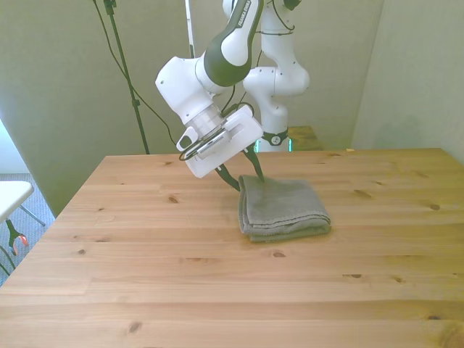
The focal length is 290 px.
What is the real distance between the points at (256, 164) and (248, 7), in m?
0.344
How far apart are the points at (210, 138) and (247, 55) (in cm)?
19.2
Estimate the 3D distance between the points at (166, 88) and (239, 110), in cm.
16.6
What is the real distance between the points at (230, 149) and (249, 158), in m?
0.050
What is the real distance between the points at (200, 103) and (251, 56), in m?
0.145
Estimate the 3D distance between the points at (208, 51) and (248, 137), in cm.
19.9
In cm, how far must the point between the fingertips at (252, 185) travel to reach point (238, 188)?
3.5
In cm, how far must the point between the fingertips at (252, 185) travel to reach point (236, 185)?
4.0
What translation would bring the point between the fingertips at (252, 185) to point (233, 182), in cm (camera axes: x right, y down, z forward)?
-4.7, -0.9, -0.5
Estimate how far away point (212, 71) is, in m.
0.579
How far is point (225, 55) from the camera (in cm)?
56.3
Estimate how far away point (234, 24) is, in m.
0.594
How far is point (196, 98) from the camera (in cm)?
62.4
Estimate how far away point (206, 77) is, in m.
0.614
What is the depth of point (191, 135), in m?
0.650
